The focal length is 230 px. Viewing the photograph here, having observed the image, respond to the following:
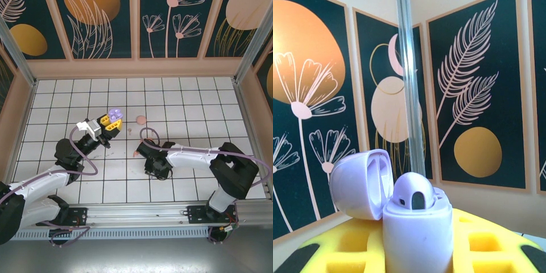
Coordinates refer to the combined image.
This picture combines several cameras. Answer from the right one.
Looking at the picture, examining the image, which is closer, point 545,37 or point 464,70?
point 545,37

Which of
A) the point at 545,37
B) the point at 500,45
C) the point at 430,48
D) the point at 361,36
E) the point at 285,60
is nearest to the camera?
the point at 285,60

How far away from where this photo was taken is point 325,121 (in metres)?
0.640

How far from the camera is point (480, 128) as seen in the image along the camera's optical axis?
2.530ft

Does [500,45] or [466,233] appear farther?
[500,45]

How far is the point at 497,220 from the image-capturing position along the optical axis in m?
0.761

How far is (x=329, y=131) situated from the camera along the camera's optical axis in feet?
2.122

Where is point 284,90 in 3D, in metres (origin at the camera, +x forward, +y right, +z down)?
(0.555, -0.305, -0.111)

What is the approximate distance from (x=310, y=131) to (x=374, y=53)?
36.2 cm

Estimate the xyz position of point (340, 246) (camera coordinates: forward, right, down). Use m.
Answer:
(0.065, -0.020, 0.032)

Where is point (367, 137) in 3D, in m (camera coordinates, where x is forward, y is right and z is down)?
(0.755, -0.140, 0.003)

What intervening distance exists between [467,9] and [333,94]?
51.7cm

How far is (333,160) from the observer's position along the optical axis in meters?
0.650

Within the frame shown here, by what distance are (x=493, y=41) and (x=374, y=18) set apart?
1.363 feet

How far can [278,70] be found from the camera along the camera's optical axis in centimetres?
54.6

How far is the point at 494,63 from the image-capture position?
710 mm

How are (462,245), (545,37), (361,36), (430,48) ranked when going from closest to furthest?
(462,245) → (545,37) → (361,36) → (430,48)

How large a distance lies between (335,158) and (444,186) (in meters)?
0.438

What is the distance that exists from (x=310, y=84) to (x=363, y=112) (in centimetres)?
18.9

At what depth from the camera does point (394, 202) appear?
67 mm

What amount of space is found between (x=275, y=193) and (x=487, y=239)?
58.5 cm

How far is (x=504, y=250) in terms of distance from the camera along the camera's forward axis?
59mm

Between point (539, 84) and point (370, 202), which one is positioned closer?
point (370, 202)
